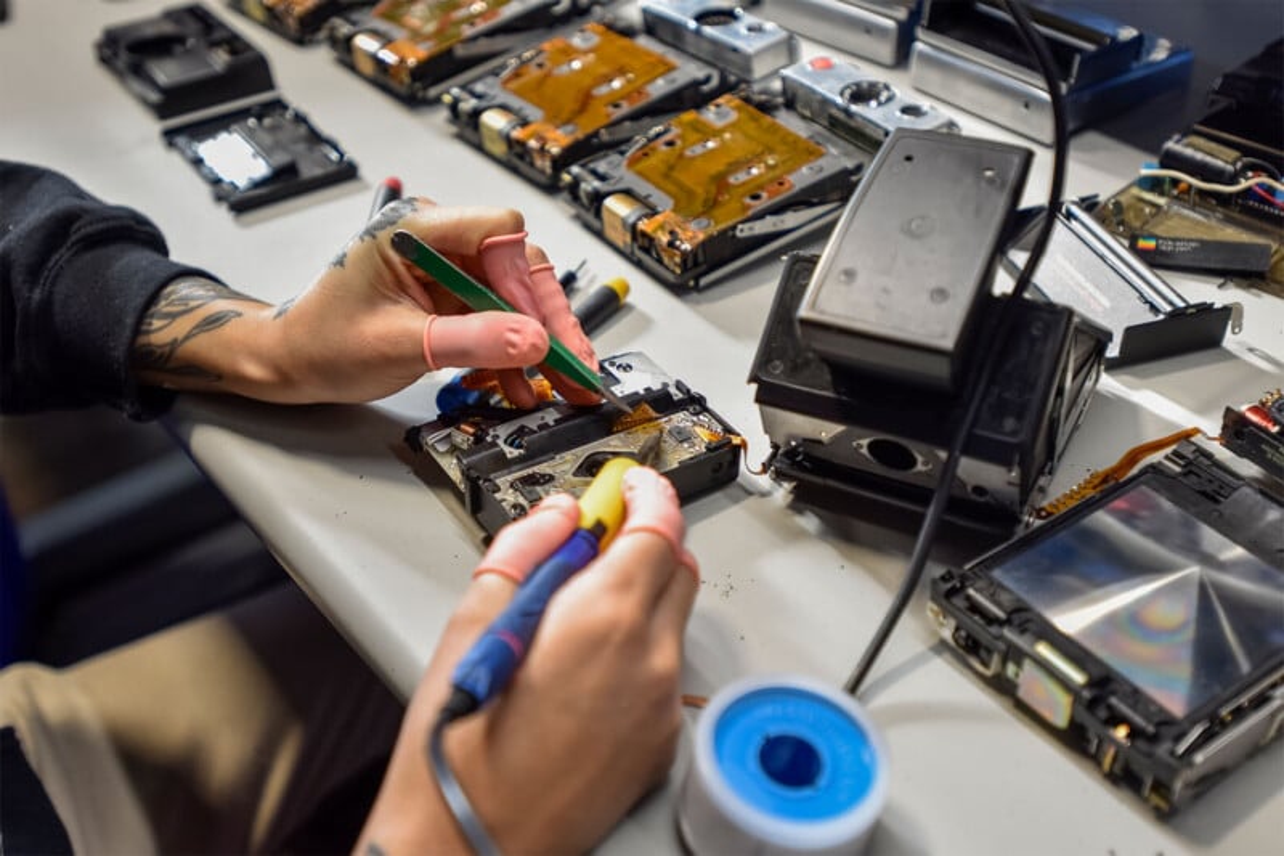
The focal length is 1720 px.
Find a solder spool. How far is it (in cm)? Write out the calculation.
Location: (782, 773)
Endpoints: (681, 792), (885, 754)
Span in pixels = sqrt((885 - 681)^2 + (792 - 754)^2) = 208 px
Real span: about 6.0 cm
Depth = focal length * real span / span in pixels = 1720 * 6.0 / 208 = 49.6 cm
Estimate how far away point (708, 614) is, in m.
0.591
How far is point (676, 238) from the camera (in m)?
0.745
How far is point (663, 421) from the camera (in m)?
0.645
